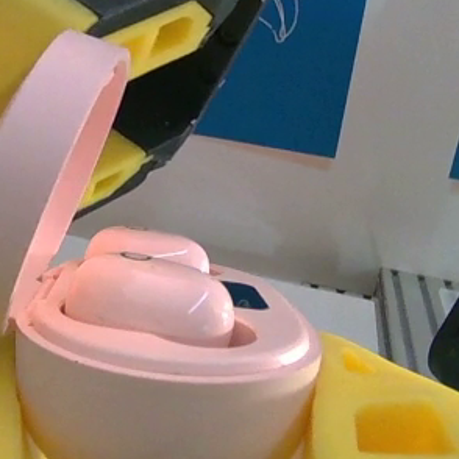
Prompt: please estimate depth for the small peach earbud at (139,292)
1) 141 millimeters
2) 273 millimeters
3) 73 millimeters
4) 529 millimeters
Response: 3

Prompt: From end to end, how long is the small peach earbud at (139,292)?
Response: 20 millimeters

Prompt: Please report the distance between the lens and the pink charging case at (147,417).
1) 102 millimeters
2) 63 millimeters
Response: 2

